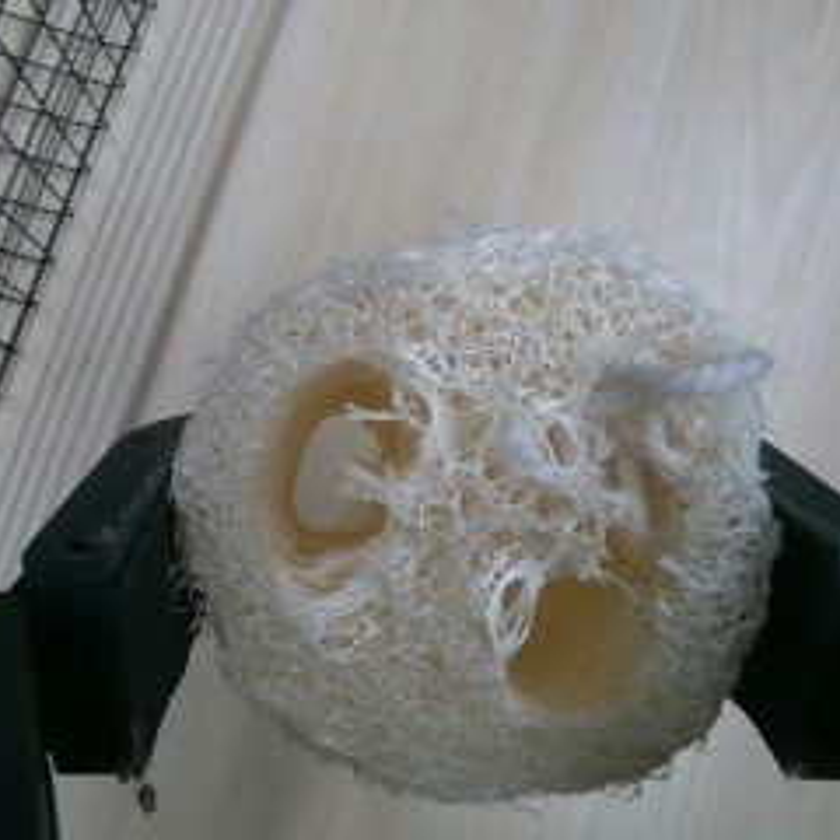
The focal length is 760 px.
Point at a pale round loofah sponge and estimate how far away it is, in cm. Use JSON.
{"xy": [477, 530], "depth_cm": 7.2}
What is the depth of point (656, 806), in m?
0.191
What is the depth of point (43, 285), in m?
0.204
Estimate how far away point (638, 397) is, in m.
0.072
